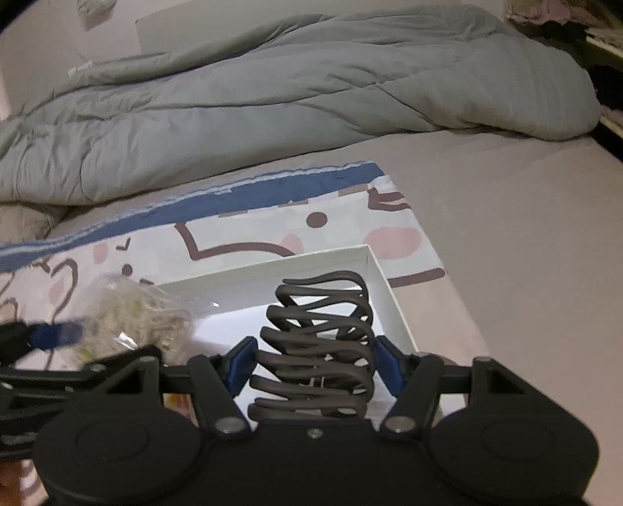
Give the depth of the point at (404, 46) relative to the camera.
50.4cm.

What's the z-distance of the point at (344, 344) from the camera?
The point at (344, 344) sits about 12.4cm away.

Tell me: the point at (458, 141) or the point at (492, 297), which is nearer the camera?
the point at (492, 297)

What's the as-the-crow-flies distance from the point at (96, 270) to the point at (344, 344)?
Around 35.4cm, point to point.

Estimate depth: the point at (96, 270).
It's 30.2cm away.

